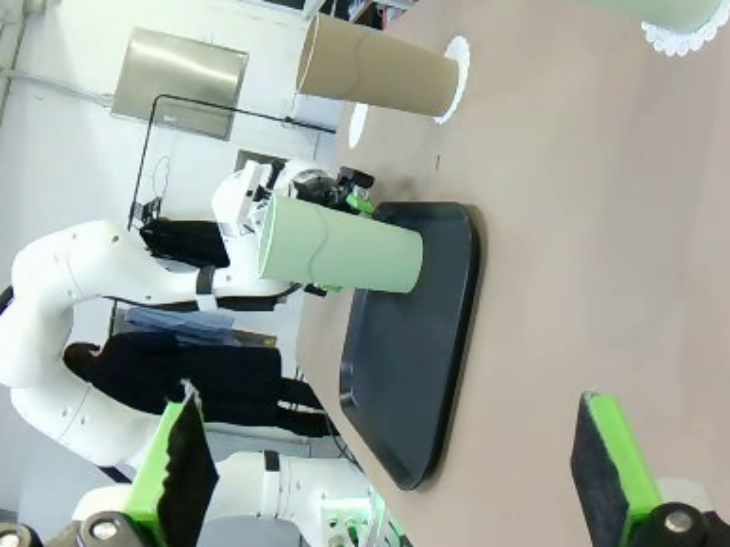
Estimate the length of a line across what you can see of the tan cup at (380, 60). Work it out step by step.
Actual size ≈ 7.3 cm
Opposite edges: (372, 105), (386, 35)
Size in the image = √((386 - 372)² + (105 - 35)²) = 71 px
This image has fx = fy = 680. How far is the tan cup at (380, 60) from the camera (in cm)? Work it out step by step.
Distance = focal length · actual size / size in the image = 680 · 7.3 / 71 = 69.9 cm
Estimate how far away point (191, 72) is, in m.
4.348
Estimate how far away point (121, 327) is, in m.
4.221
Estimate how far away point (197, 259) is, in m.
4.105
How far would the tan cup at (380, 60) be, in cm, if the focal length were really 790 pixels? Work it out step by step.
Distance = focal length · actual size / size in the image = 790 · 7.3 / 71 = 81.2 cm
